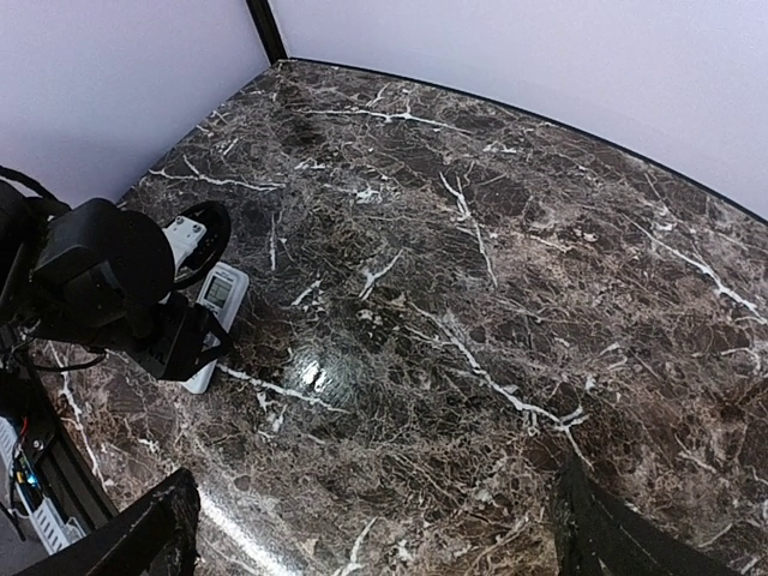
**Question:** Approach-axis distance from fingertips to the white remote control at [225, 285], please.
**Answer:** 30.5 cm

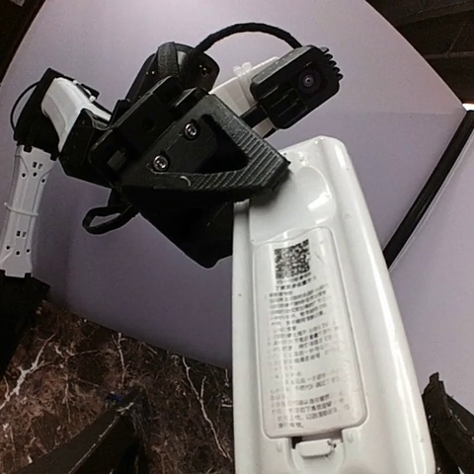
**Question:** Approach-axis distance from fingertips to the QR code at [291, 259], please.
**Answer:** 2.1 cm

